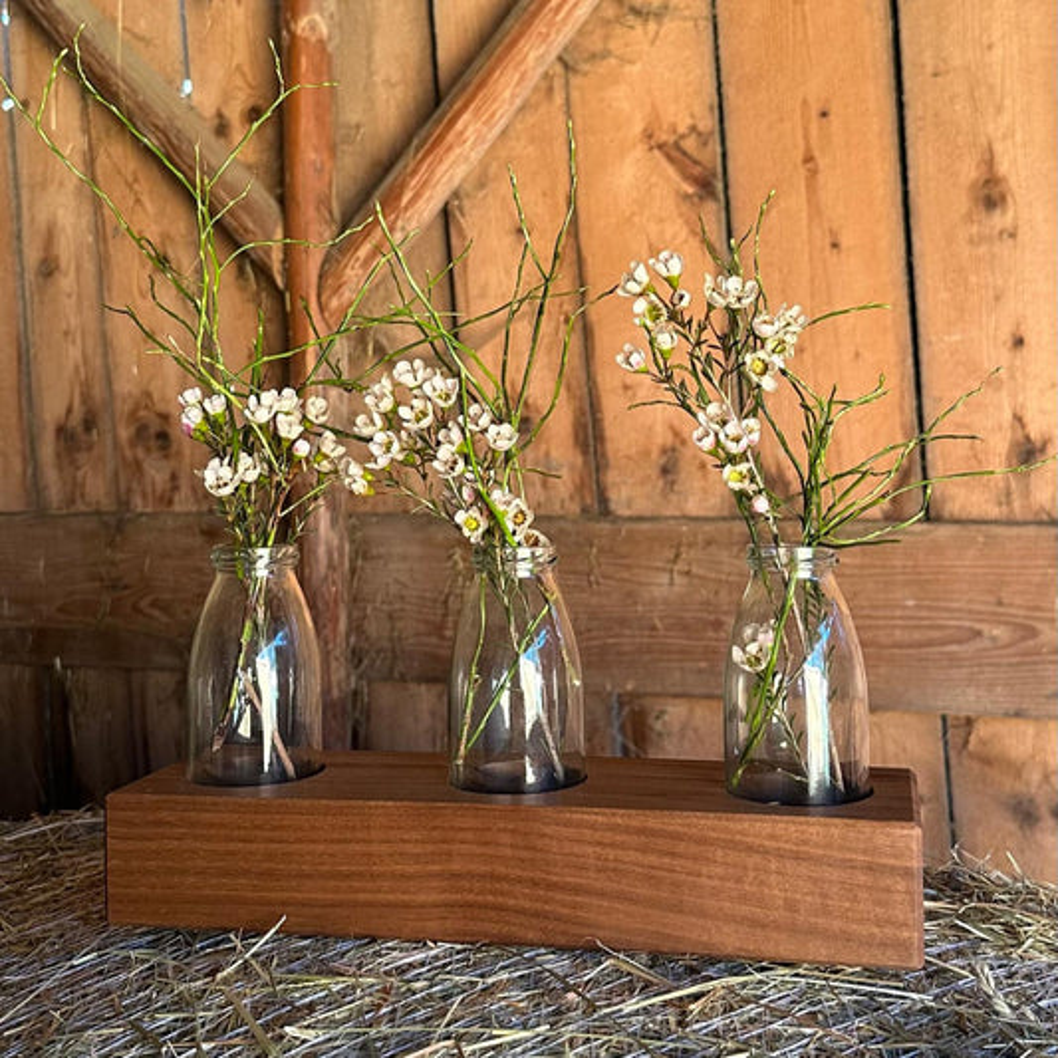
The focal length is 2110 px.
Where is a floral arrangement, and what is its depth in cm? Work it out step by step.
Location: (731, 437)
Opposite edges: (707, 241), (838, 794)
Size in the image = sqrt((838 - 707)^2 + (794 - 241)^2) = 568 px
Actual size: about 24.6 cm
Distance from the camera = focal length * actual size / size in the image = 2110 * 24.6 / 568 = 91.4 cm
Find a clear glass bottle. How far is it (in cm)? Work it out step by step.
Location: (794, 685)
Opposite edges: (789, 548), (800, 802)
Size in the image = sqrt((800 - 789)^2 + (802 - 548)^2) = 254 px
Actual size: about 10.9 cm
Distance from the camera = focal length * actual size / size in the image = 2110 * 10.9 / 254 = 90.5 cm
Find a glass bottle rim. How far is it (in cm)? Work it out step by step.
Location: (253, 558)
Opposite edges: (211, 560), (298, 556)
Size in the image = sqrt((298 - 211)^2 + (560 - 556)^2) = 87 px
Actual size: about 4.0 cm
Distance from the camera = focal length * actual size / size in the image = 2110 * 4.0 / 87 = 97.0 cm
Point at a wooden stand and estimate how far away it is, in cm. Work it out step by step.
Location: (525, 860)
Opposite edges: (108, 842), (918, 878)
Size in the image = sqrt((918 - 108)^2 + (878 - 842)^2) = 811 px
Actual size: about 34.9 cm
Distance from the camera = focal length * actual size / size in the image = 2110 * 34.9 / 811 = 90.8 cm
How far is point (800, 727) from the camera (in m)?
0.901
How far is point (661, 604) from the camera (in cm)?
113.6
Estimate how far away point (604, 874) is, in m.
0.895
